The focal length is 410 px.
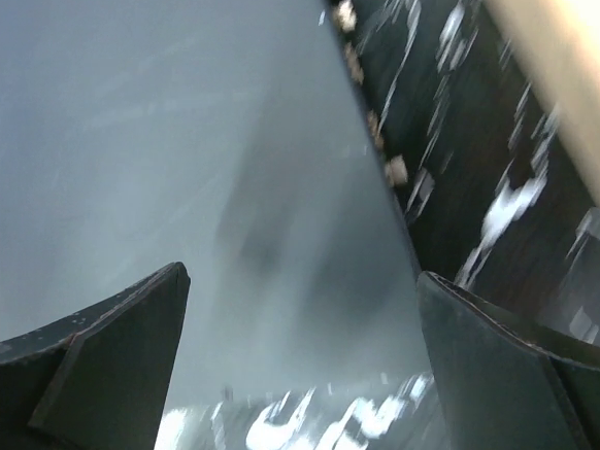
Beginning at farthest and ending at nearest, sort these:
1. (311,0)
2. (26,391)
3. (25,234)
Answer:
(25,234) > (311,0) > (26,391)

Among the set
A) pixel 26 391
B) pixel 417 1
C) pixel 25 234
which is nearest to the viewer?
pixel 26 391

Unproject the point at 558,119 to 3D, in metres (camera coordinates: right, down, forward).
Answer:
(0.107, -0.043, 0.165)

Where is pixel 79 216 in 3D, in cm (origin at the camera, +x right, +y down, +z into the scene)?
(-10.9, -0.4, 19.9)

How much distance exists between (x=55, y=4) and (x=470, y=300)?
0.21 metres

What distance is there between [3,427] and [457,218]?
0.568 ft

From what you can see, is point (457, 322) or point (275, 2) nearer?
point (457, 322)

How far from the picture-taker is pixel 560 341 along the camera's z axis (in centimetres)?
8.1

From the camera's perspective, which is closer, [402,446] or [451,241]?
[451,241]

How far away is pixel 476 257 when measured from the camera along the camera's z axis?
0.605 feet

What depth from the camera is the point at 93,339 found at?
0.08 metres

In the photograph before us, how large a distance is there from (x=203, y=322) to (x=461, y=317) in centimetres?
11.9

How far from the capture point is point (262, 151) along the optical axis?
16.3 cm

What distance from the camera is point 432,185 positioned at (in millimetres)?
184

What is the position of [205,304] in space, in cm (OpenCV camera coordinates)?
(-4.3, 3.6, 18.3)

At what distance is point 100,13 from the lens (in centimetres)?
17.7

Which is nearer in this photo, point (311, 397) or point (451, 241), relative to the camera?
point (451, 241)

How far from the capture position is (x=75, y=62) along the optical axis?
0.593 ft

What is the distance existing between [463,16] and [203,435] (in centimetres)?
27.3

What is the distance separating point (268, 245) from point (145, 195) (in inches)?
2.47

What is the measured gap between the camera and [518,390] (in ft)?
0.25

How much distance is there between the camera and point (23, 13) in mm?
190

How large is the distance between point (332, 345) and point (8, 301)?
18.7 cm
